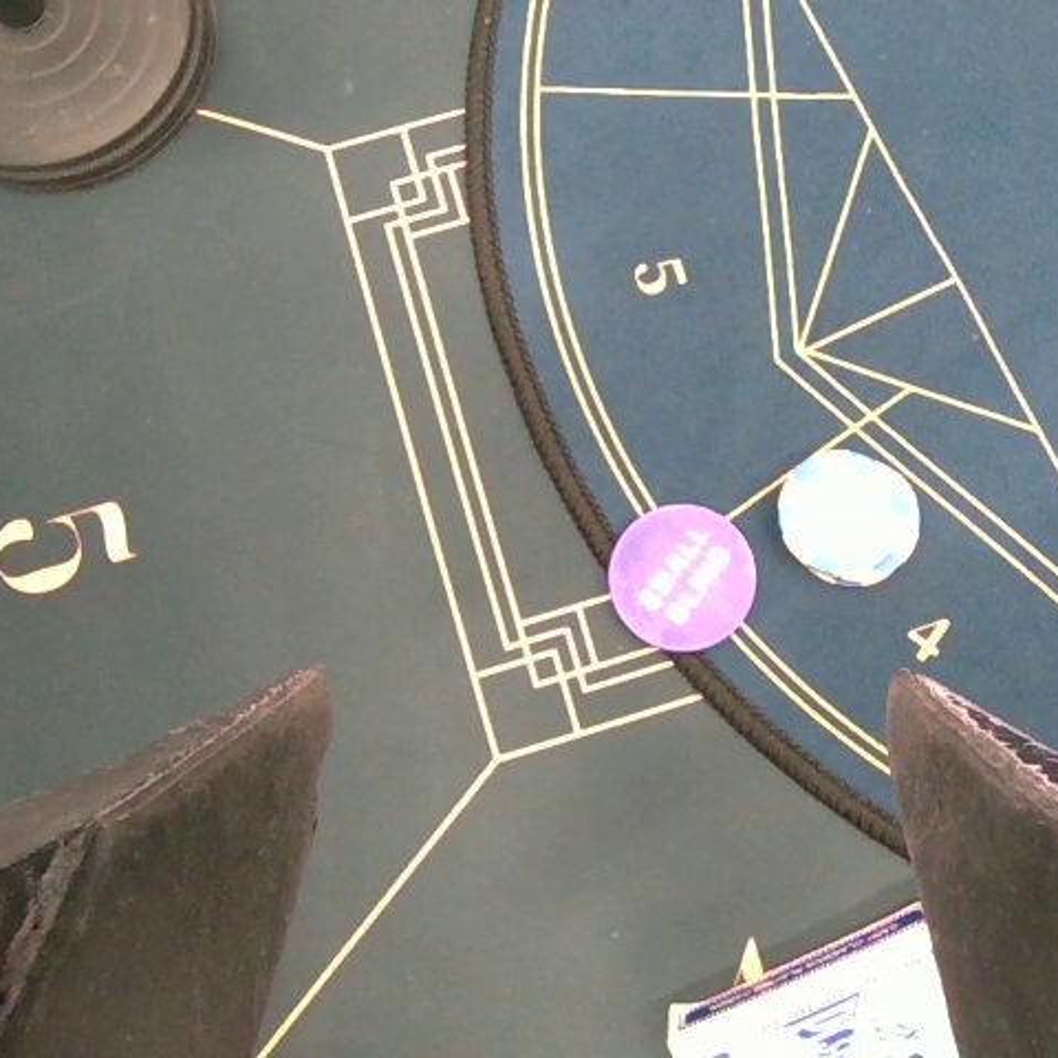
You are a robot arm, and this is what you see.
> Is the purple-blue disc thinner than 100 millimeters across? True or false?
True
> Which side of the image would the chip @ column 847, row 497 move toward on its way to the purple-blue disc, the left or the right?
Left
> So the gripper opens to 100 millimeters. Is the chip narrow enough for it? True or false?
True
